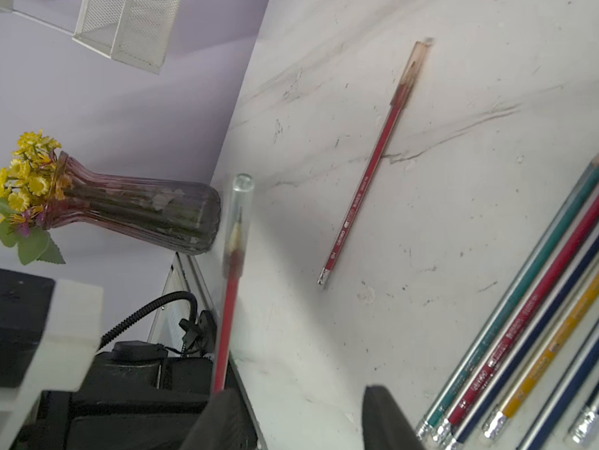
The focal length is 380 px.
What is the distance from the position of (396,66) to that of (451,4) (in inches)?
2.21

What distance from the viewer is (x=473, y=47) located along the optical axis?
0.242 meters

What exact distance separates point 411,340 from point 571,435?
0.092m

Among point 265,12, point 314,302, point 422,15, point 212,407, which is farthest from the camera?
point 265,12

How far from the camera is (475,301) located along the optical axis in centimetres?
21.8

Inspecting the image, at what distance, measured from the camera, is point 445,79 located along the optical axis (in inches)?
10.13

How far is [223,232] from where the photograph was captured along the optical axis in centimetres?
55.0

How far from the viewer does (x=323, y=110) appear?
1.252 ft

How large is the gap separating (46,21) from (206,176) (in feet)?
1.008

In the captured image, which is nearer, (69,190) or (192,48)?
(69,190)

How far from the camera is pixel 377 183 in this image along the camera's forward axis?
0.978 ft

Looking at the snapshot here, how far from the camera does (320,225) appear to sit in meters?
0.352

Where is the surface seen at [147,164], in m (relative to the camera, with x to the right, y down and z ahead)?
(-0.252, -0.095, 0.620)

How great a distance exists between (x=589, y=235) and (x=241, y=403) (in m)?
0.354

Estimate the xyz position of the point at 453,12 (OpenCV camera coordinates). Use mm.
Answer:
(109, -141, 259)

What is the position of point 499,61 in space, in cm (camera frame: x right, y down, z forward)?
(12.2, -9.3, 22.5)

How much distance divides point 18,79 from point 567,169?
0.626 meters

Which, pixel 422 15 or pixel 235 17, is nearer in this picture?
pixel 422 15

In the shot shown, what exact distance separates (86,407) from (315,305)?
187 millimetres

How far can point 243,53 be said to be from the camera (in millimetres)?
613

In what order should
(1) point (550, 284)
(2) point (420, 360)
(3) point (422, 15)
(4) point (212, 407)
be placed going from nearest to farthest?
(4) point (212, 407) → (1) point (550, 284) → (2) point (420, 360) → (3) point (422, 15)

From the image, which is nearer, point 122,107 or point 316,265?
point 316,265

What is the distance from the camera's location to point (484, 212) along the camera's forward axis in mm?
221
